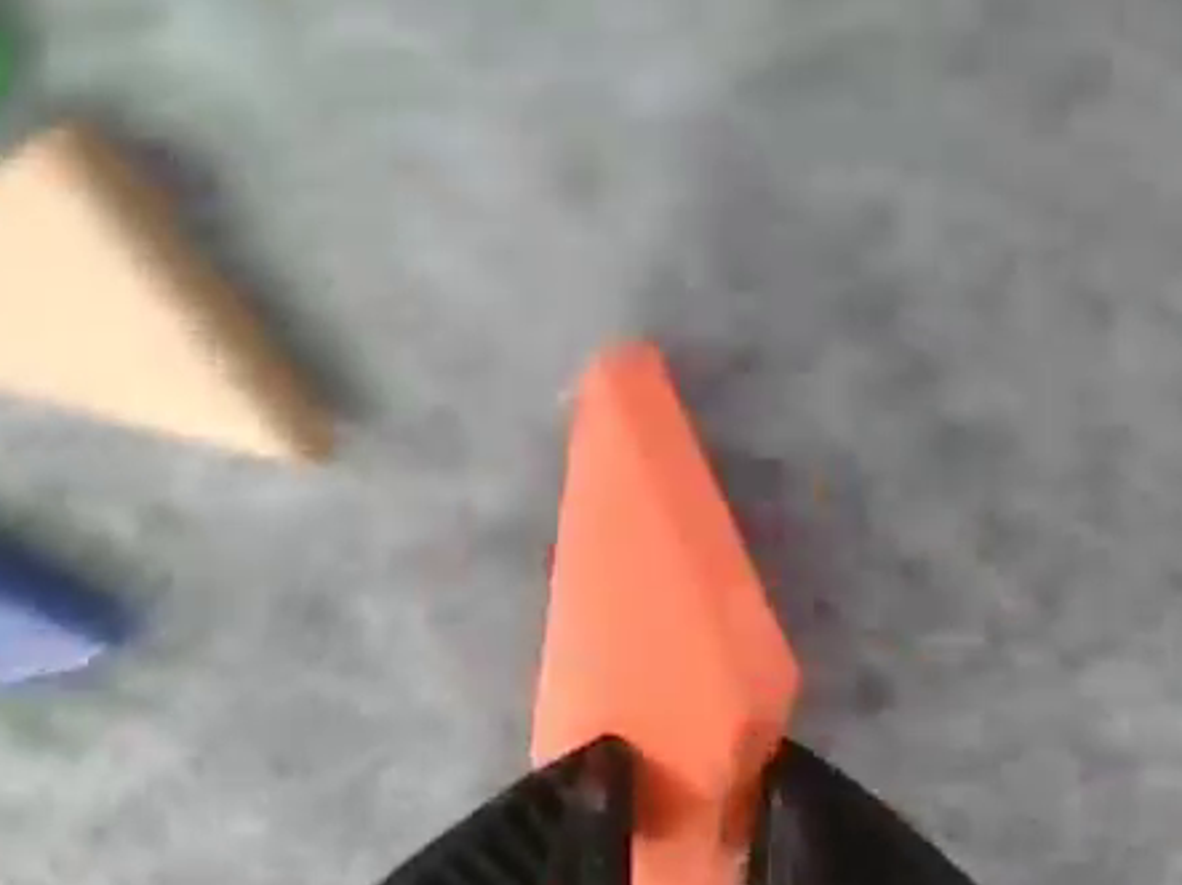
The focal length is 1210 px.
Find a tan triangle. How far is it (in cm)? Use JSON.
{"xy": [54, 286], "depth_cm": 10.5}
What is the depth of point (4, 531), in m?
0.125
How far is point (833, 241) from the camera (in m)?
0.104
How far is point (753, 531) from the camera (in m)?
0.119
